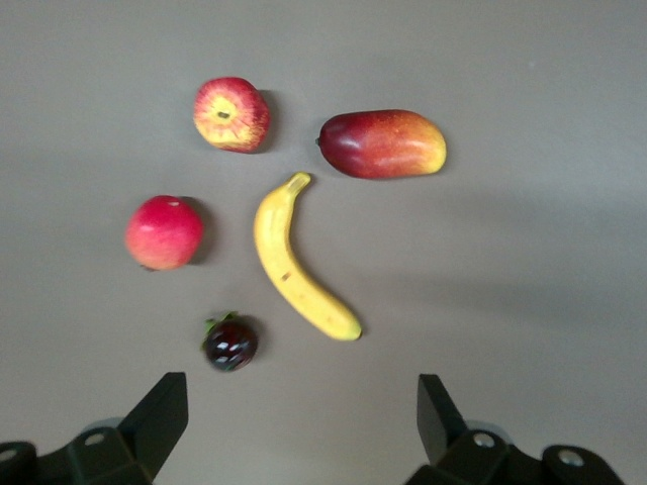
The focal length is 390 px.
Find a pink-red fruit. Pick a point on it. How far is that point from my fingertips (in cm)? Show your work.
Where the fingertips would meet: at (302, 394), depth ≈ 16.4 cm
Pink-red fruit: at (165, 232), depth ≈ 39.9 cm
Forward = object depth - fingertip depth = 39.9 - 16.4 = 23.5 cm
Right of the fingertips ≈ -15.4 cm
Down from the fingertips ≈ -7.6 cm
Straight-line distance = √(forward² + right² + down²) = √(23.5² + (-15.4)² + (-7.6)²) = 29.1 cm
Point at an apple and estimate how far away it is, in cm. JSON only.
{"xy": [233, 113], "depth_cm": 36.5}
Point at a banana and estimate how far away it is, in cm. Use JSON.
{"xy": [278, 253], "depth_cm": 41.4}
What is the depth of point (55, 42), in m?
0.436
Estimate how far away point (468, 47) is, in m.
0.380
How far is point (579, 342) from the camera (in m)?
0.421
